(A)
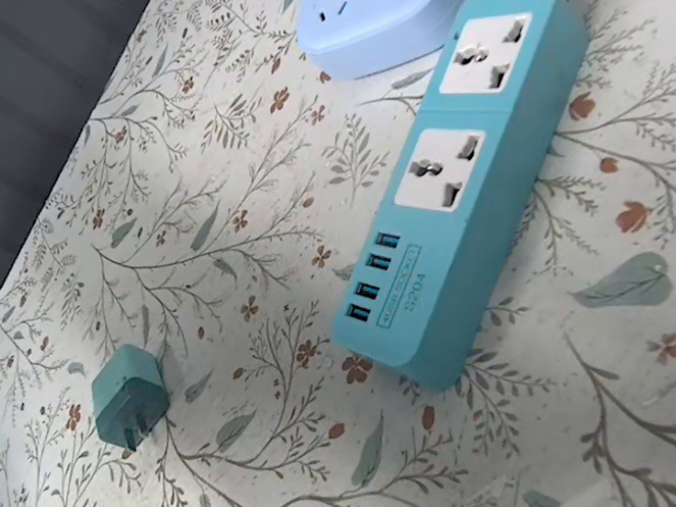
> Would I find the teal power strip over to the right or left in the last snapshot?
Right.
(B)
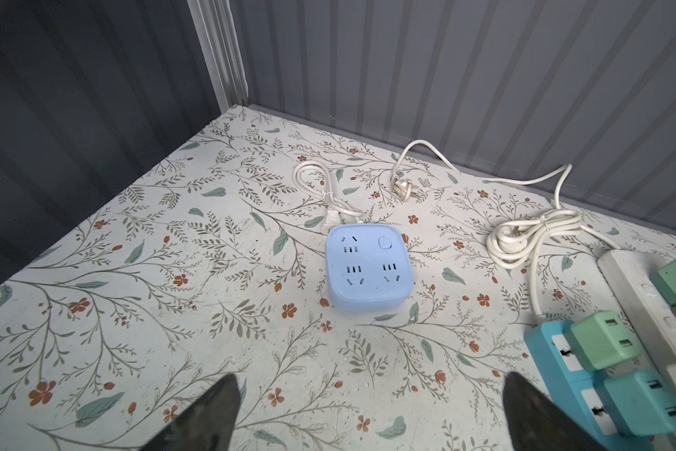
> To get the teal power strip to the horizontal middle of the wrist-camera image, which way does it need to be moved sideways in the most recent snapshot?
Left.
